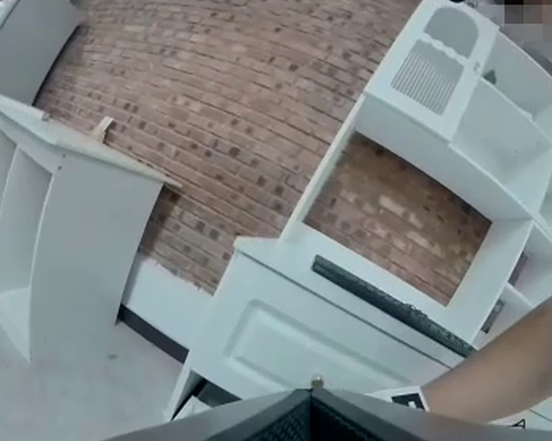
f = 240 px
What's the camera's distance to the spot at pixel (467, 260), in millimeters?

844 millimeters

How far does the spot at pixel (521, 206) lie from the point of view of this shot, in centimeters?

55.9 centimeters

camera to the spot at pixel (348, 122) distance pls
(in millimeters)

676 millimeters

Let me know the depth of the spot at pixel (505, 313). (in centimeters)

69.2 centimeters

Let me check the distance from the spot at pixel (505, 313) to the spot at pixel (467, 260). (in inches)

11.7 inches

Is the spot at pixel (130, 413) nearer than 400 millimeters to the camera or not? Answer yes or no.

no

